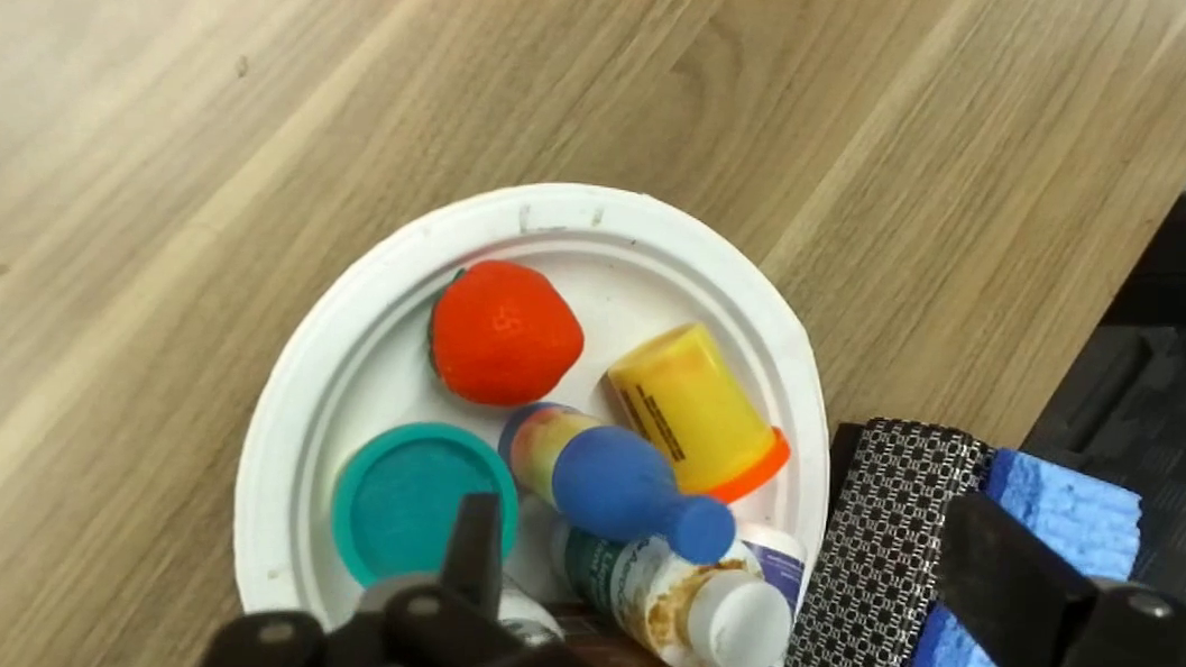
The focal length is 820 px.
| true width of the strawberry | 1.7 inches. |
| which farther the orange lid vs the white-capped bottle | The orange lid. |
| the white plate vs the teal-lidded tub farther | The white plate. |
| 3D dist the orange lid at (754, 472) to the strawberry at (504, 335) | 3.8 inches. |
